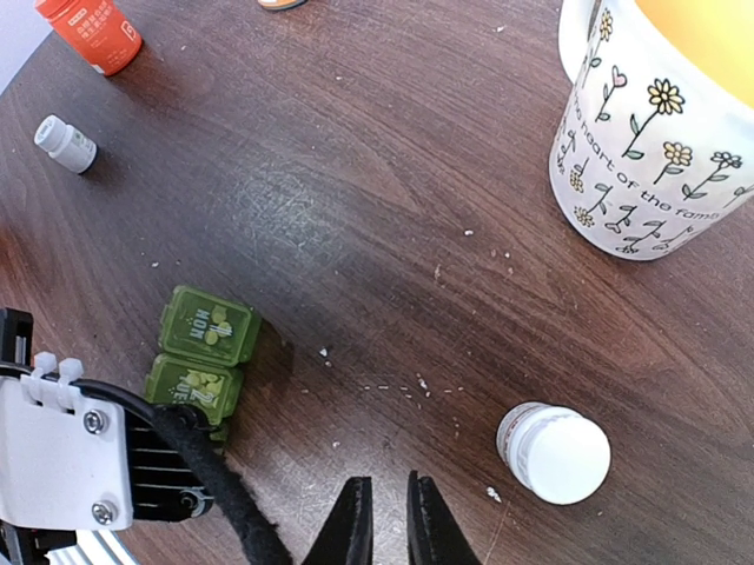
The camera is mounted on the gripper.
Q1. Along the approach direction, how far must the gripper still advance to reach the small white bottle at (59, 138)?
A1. 17.6 cm

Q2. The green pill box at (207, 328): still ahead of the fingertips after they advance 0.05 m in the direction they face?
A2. yep

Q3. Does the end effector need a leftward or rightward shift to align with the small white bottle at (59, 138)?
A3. left

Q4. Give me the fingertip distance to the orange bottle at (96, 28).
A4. 38.5 cm

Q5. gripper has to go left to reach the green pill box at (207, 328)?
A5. yep

